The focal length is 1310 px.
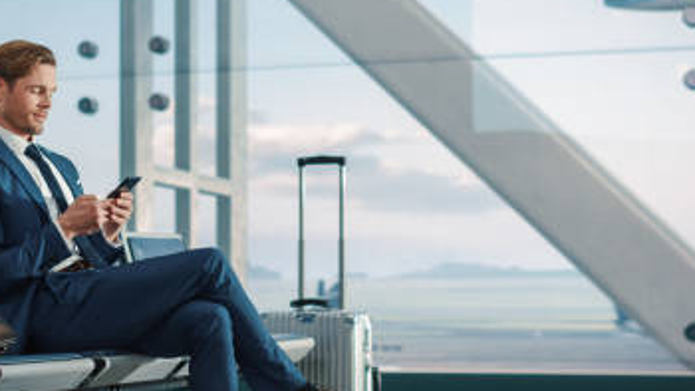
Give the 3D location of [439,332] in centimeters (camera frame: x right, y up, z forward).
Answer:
(45, -67, 640)

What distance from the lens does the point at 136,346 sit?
3.43 metres

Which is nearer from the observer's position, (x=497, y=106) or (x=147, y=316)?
(x=147, y=316)

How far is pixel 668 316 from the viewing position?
22.2ft

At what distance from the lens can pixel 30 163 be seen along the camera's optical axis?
3523 mm

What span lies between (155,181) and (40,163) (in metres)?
3.45

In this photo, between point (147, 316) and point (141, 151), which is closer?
point (147, 316)

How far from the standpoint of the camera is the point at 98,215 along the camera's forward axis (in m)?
3.33

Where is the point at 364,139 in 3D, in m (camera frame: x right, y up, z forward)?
(0.09, 0.29, 6.91)

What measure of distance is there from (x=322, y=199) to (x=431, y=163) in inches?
23.7

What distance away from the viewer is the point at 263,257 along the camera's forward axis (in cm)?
694

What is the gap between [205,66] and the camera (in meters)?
7.08

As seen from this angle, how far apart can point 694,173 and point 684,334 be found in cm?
82

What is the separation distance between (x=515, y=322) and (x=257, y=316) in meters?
3.08

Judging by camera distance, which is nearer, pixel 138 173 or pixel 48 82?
pixel 48 82

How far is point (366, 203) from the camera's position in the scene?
6.89 m

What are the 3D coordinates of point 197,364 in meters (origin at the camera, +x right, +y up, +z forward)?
(-0.39, -0.44, 3.36)

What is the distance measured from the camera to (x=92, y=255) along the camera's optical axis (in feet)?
11.8

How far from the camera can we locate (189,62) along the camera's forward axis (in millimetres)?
7105

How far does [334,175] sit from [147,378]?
330 cm

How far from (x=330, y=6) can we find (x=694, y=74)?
189cm
